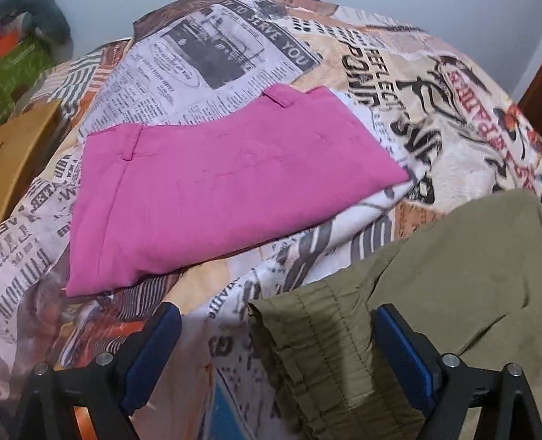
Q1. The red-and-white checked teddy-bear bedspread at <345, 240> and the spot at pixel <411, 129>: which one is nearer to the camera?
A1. I don't see the red-and-white checked teddy-bear bedspread anywhere in the frame.

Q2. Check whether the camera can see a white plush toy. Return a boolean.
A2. false

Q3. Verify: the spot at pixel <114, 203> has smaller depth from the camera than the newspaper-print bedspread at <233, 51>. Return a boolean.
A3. true

